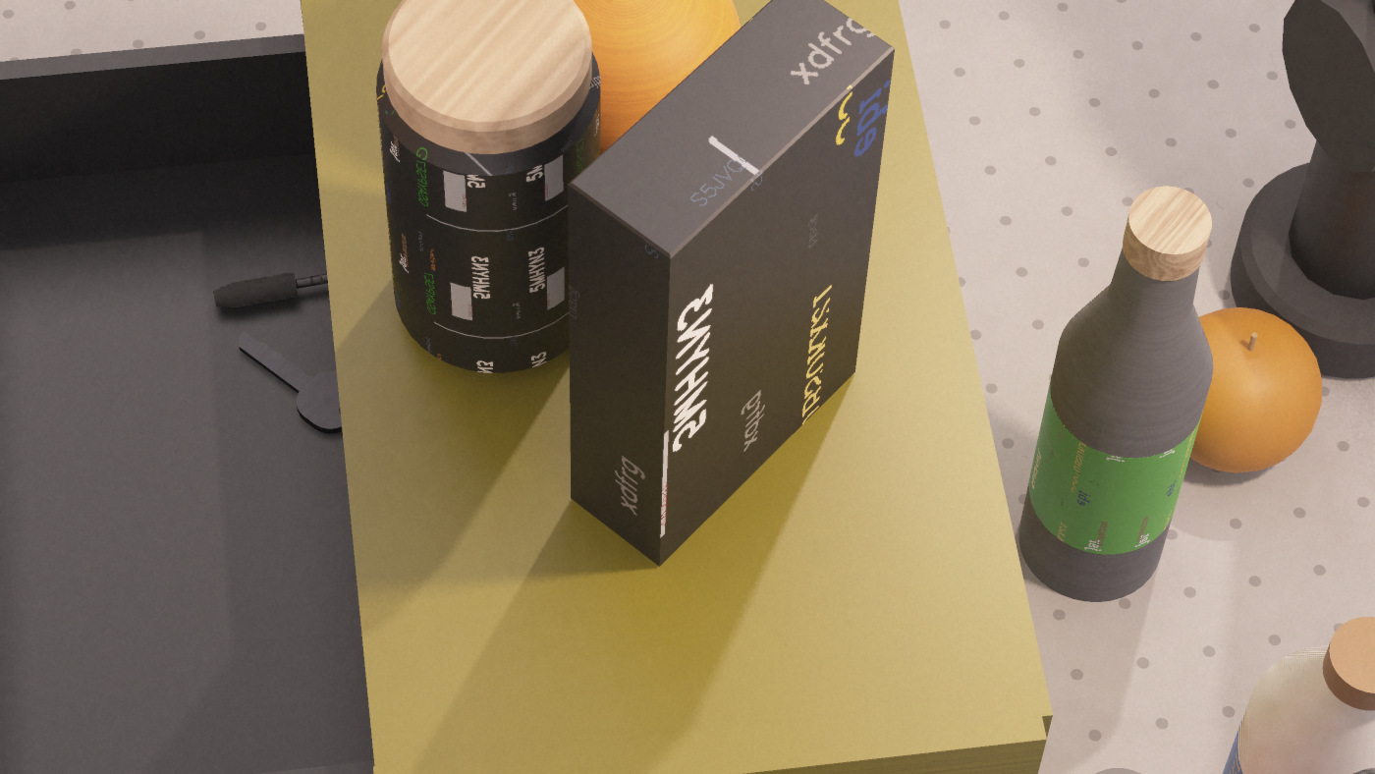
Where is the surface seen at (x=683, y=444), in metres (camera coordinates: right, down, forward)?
(-0.001, 0.017, 1.003)

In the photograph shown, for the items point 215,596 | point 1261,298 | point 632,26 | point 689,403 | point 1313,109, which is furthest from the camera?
point 1261,298

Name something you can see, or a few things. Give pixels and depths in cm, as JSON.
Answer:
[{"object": "bottle", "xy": [1123, 411], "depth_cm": 127.6}, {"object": "plug", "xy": [263, 289], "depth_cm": 120.6}]

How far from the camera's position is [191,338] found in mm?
1205

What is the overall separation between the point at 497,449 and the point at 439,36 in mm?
147

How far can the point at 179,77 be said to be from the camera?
1201mm

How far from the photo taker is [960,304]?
3.636 feet

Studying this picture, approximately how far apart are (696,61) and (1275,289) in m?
0.439

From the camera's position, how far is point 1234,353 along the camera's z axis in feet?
4.553

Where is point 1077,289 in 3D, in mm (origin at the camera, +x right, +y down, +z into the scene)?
(171, -43, 1480)

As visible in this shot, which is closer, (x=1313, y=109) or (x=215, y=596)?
(x=215, y=596)

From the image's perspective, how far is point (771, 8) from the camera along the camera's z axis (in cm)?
95.5

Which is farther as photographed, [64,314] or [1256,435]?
[1256,435]

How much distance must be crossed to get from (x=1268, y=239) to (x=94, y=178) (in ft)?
1.685

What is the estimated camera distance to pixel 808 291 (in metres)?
1.012

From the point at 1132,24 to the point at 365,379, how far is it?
58.8 centimetres

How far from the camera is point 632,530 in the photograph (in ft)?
3.439

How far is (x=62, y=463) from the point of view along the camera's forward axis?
1.176m
